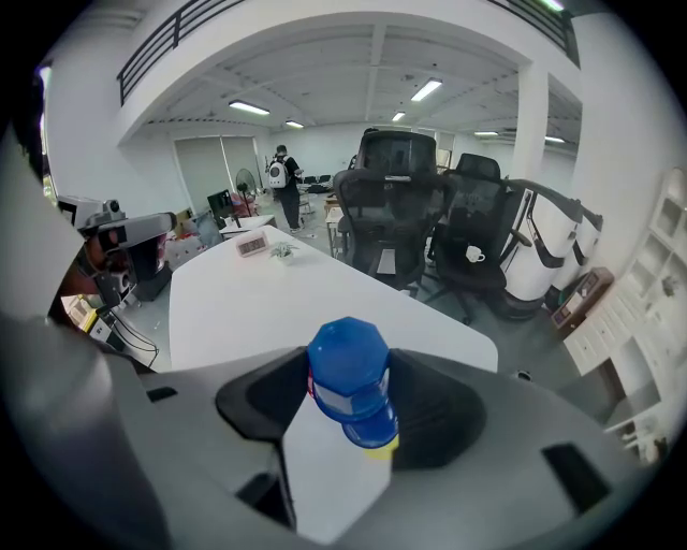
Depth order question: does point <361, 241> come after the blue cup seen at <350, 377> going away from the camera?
Yes
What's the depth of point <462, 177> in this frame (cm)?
Approximately 98.0 centimetres
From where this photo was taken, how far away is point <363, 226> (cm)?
Approximately 79.8 centimetres
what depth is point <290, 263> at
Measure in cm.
Approximately 56.1 centimetres
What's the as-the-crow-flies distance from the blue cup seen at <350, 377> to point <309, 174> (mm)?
Approximately 6575 millimetres
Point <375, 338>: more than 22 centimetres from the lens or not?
No
